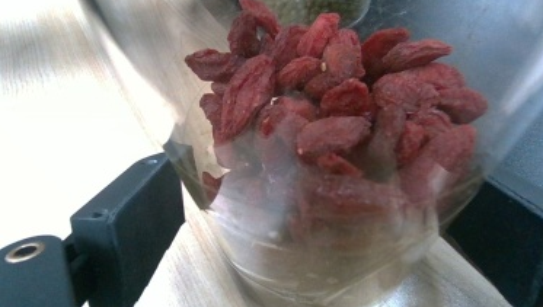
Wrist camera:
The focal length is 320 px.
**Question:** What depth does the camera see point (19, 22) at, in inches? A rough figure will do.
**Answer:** 10in.

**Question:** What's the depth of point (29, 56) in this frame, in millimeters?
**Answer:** 217mm.

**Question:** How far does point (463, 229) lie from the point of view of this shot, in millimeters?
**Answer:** 79mm.

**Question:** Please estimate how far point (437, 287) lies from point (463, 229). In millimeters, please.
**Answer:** 26mm.

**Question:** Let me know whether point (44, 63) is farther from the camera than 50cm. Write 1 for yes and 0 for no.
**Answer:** 0

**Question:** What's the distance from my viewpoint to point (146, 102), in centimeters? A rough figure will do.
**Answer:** 17cm.

